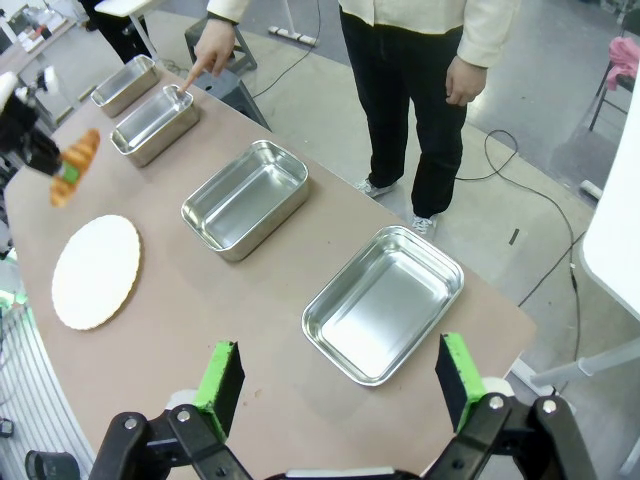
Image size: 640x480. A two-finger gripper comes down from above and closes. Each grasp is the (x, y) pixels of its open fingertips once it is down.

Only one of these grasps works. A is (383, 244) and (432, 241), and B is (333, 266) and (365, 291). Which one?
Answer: B

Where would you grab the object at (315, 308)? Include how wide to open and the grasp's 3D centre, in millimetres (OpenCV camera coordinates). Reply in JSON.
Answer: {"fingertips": [[409, 324], [440, 348]], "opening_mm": 49, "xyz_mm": [127, 109, 419]}

